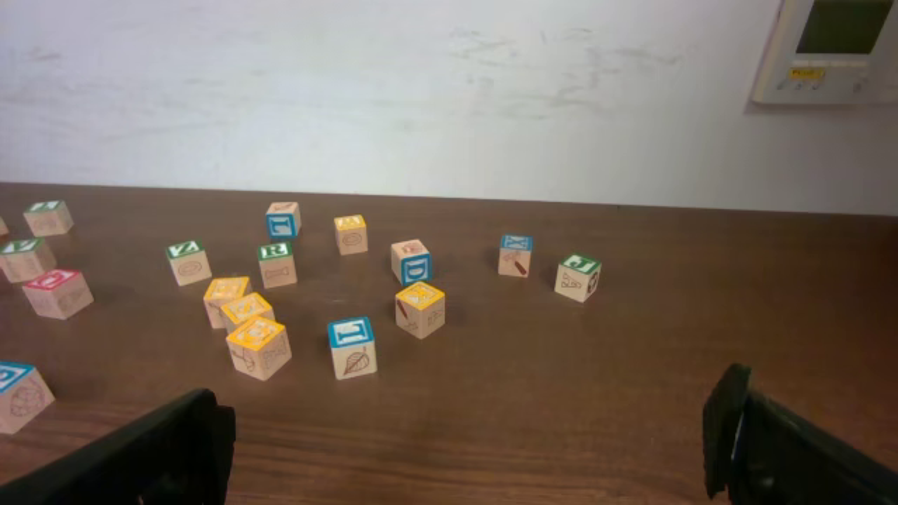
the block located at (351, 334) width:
30 mm
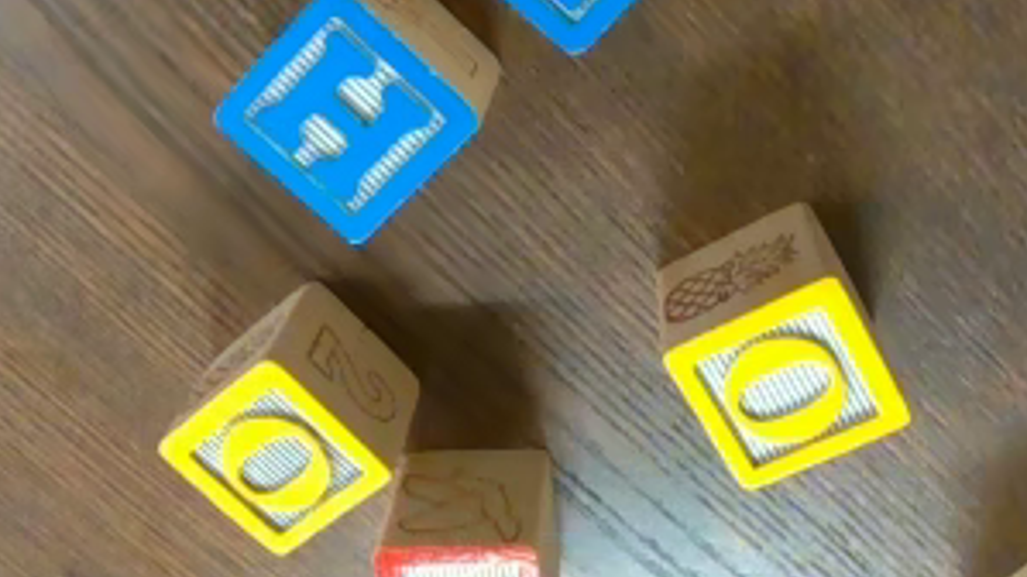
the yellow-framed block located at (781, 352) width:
29 mm
